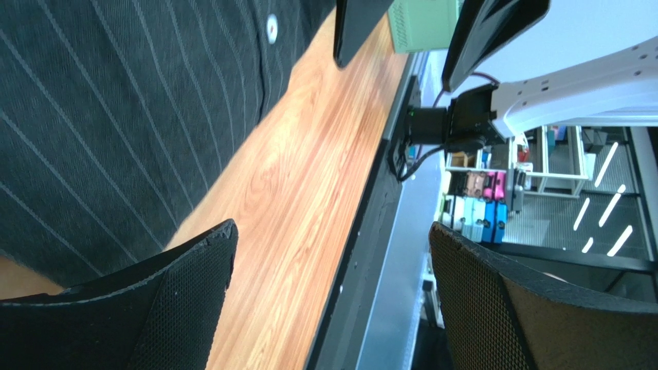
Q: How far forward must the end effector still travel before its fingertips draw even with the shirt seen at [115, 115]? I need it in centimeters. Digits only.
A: 1.5
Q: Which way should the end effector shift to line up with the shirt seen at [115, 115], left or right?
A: left
